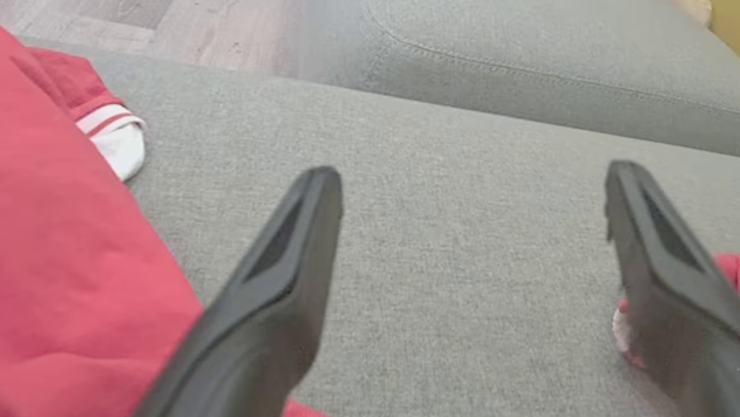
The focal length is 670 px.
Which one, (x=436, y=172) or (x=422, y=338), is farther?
(x=436, y=172)

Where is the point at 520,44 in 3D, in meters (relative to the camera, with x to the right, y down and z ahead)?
(0.151, -0.166, 0.656)

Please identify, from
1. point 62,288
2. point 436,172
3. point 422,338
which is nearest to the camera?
point 62,288

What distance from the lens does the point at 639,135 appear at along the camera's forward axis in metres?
0.675

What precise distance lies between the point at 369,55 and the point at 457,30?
91 millimetres

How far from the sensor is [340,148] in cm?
37.1

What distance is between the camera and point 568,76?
653mm

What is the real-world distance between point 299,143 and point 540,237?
5.39 inches

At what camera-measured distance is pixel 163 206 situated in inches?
11.93

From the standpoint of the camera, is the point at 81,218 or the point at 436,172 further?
the point at 436,172

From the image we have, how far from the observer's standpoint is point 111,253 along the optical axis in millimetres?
245

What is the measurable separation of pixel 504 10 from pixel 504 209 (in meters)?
0.401

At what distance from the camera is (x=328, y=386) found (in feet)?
0.805

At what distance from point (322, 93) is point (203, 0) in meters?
1.064

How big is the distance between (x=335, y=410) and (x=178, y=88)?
225 millimetres

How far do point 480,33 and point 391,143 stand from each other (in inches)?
12.29

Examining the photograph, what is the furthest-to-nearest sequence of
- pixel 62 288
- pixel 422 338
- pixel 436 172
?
pixel 436 172 → pixel 422 338 → pixel 62 288

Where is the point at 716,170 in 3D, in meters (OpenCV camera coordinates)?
(0.257, -0.027, 0.471)

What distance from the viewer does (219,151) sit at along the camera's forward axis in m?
0.345

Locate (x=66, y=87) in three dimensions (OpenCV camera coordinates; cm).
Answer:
(-14.2, -5.8, 33.4)

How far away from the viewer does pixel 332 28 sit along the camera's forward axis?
724 mm

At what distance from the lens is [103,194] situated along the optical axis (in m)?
0.257

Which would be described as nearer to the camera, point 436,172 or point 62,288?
point 62,288
